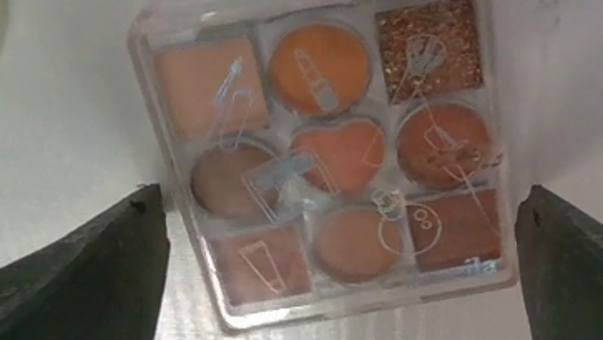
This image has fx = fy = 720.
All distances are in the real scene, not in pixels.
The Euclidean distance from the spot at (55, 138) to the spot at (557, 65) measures 0.101 m.
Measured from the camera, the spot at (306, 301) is 0.161 m away.
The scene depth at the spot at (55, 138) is 0.147 m.
